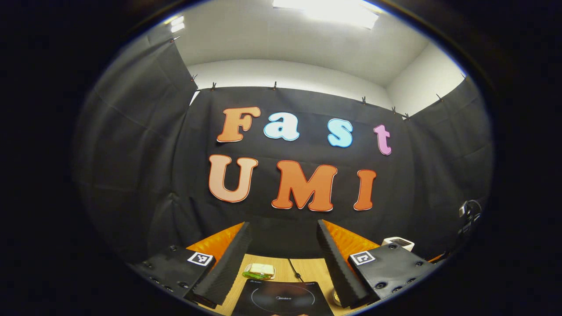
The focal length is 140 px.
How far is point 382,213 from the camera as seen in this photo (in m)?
0.70

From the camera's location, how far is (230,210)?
736mm

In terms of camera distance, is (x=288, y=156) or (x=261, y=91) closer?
(x=288, y=156)

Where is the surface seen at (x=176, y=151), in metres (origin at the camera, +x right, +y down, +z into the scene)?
(-0.697, -0.058, 0.745)

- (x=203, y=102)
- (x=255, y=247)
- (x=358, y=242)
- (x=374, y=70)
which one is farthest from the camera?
(x=374, y=70)

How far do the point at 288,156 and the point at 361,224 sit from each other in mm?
692

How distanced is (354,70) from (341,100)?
4.529 ft

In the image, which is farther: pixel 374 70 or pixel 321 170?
pixel 374 70

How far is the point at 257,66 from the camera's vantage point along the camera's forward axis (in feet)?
5.43

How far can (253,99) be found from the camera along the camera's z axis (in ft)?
3.15

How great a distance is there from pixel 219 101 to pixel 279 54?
1.50 meters

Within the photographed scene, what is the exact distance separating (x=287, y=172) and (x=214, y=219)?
1.832 feet

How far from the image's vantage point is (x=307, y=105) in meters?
0.94

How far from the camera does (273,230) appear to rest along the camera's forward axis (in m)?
0.71

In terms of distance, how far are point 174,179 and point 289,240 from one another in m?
0.83

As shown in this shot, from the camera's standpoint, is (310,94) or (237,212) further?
(310,94)

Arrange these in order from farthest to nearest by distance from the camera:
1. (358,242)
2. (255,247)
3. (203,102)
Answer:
(203,102) > (255,247) > (358,242)

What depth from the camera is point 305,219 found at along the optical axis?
0.72 metres

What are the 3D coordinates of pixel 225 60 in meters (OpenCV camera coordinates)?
(-0.938, -1.910, 1.679)

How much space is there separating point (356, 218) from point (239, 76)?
2.22 meters

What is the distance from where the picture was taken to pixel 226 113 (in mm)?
918

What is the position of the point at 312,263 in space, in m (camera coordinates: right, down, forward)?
(0.177, 0.656, 0.555)

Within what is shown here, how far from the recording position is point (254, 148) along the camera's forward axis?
83.7 centimetres
